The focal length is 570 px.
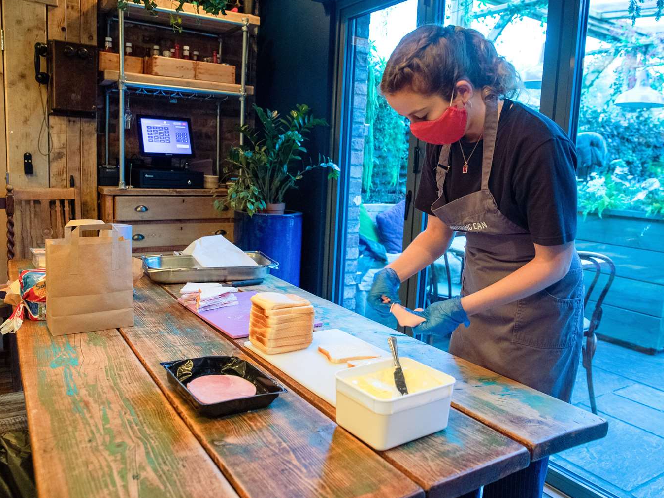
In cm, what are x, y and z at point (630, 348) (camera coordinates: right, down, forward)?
(121, 40, 230)

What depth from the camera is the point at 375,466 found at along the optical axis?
0.89 m

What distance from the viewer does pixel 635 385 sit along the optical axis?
2.39 m

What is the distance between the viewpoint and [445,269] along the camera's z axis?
2974 mm

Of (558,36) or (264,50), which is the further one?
(264,50)

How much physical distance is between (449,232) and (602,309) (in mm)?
1021

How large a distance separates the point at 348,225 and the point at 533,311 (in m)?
2.36

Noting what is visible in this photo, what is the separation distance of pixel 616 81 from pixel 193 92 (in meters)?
2.77

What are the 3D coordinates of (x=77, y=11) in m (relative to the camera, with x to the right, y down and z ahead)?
(-1.66, -1.55, 3.68)

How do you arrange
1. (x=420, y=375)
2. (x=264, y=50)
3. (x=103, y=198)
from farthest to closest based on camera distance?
(x=264, y=50) > (x=103, y=198) > (x=420, y=375)

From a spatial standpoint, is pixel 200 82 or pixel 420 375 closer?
pixel 420 375

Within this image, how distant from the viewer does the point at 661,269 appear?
6.96 feet

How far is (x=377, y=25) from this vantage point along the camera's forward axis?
3.44m

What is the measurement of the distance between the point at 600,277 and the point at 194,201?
2633 millimetres

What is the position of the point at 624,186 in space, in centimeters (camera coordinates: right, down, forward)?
(114, -24, 220)

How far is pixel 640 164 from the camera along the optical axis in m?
2.14

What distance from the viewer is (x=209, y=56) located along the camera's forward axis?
4338 mm

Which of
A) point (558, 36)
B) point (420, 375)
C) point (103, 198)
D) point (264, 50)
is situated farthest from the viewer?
point (264, 50)

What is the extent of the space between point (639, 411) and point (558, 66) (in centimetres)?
145

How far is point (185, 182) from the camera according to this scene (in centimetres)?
389

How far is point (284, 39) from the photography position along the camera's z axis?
13.6 ft

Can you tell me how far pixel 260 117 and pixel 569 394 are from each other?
2.61m

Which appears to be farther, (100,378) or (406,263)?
(406,263)
